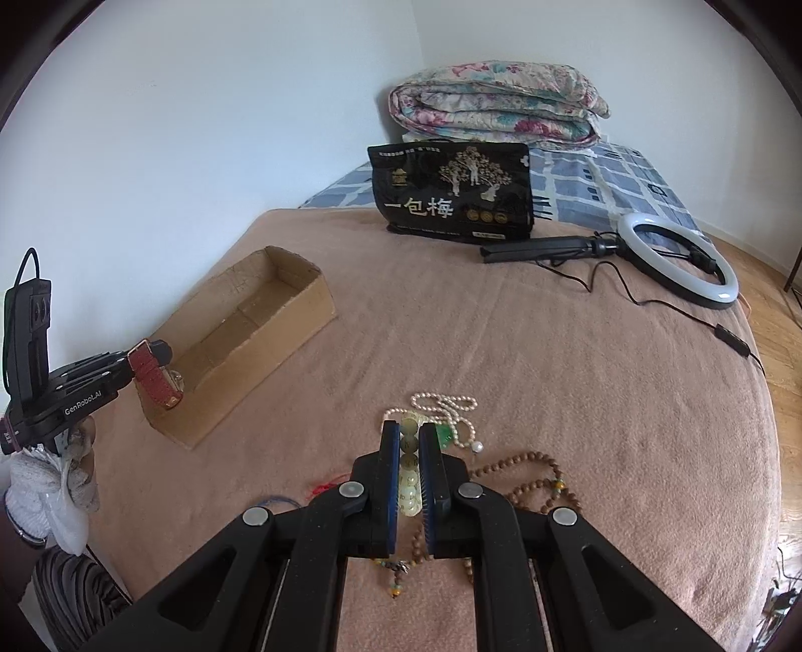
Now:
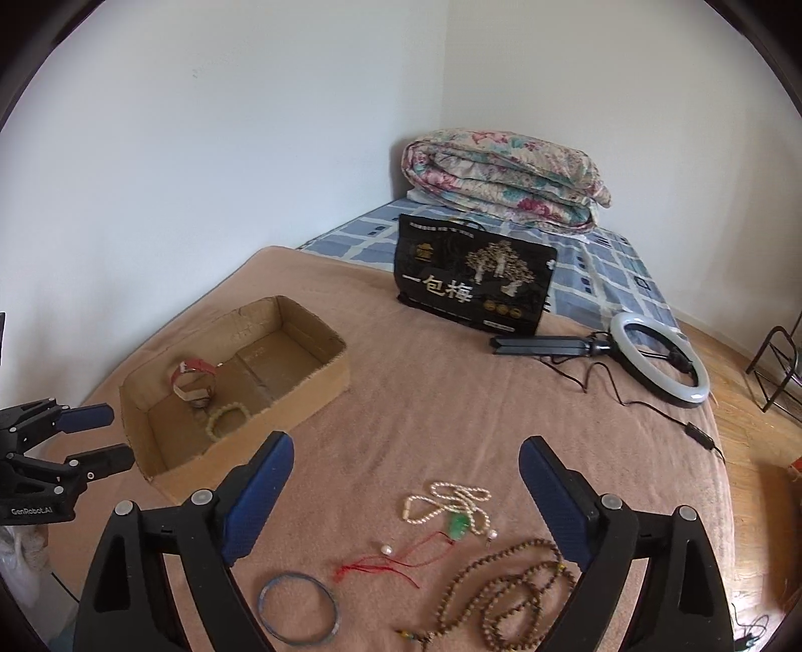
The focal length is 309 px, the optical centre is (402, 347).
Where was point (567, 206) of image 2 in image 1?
[565, 122]
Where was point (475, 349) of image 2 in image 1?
[466, 261]
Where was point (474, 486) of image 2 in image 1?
[459, 395]
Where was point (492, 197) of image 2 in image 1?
[487, 125]
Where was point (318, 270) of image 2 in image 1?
[312, 220]
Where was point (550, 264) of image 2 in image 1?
[524, 160]
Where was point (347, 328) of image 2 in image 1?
[336, 263]
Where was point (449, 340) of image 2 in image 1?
[437, 256]
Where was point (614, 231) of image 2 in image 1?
[626, 146]
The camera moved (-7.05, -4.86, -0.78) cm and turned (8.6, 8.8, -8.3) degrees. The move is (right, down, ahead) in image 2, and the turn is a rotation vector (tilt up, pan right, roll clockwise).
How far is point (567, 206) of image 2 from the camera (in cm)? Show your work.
Same point in image 1: (565, 122)
Lens distortion: too large to triangulate
Depth by eye ≈ 87.6 cm
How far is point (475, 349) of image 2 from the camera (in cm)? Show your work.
Same point in image 1: (466, 261)
Lens distortion: small
Corrected for the turn = (466, 261) rotated by (-8.6, -8.8, 8.3) degrees = (425, 317)
Disparity in x = 425 − 475 = -50 px
Pixels from centre = 425 − 402 = 23 px
Depth = (focal length × move right − pixels from centre × move ahead) / disparity = (309 × (-7.05) − 23 × (-0.78)) / (-50) = (-2178.45 − (-17.94)) / (-50) = -2160.51 / (-50) = 43.2 cm
